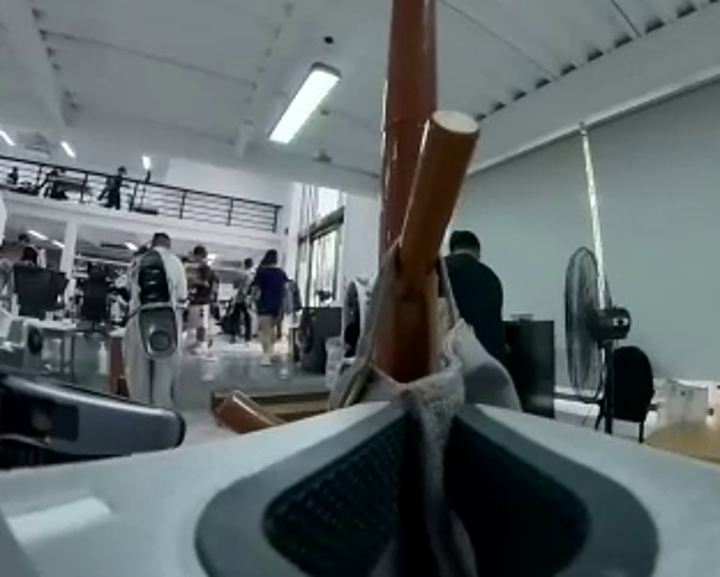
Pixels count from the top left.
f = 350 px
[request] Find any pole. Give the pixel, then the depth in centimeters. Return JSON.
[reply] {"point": [405, 47], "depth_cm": 18}
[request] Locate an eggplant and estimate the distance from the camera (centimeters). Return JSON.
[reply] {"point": null, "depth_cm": null}
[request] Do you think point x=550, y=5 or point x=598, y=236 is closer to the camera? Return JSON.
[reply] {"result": "point x=550, y=5"}
